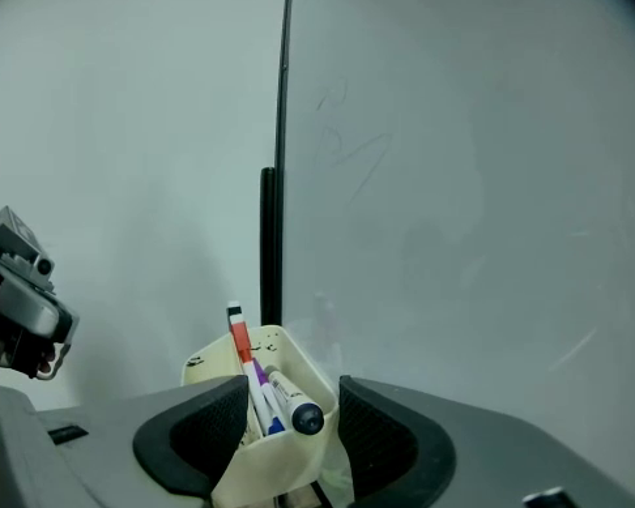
Along the viewing direction, how far away is the black frame bar at pixel (273,237)? Write null for anything that's not in the picture.
Around 7.7 inches

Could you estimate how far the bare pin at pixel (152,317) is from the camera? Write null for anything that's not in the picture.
null

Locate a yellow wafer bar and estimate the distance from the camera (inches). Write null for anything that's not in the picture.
null

How far does the camera sit from the surface at (285,167)?
Around 7.1 inches

